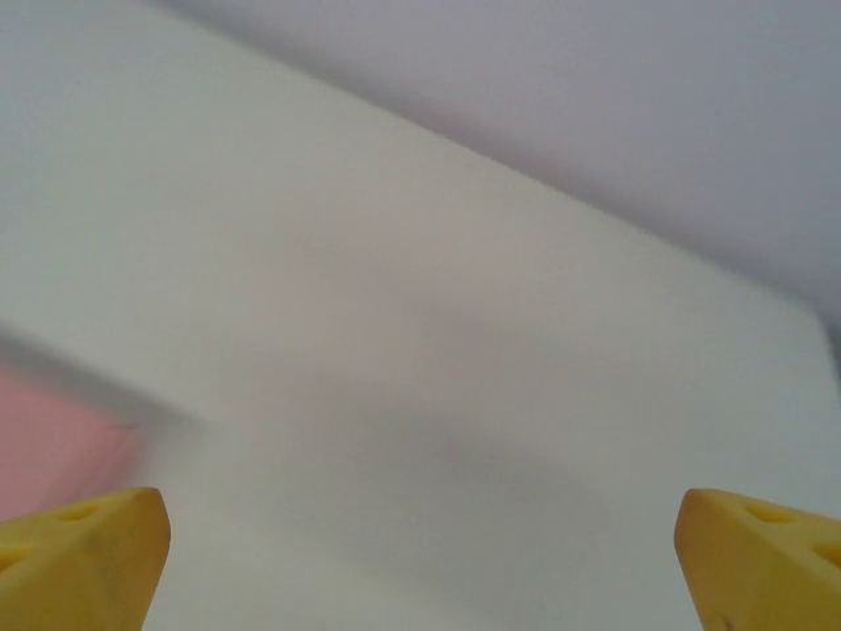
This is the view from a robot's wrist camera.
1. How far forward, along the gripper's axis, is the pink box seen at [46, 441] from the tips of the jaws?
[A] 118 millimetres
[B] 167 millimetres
A
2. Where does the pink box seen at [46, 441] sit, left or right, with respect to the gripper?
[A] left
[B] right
A
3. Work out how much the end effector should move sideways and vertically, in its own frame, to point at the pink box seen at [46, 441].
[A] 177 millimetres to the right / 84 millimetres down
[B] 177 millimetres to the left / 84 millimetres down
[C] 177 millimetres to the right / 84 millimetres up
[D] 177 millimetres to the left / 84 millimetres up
B
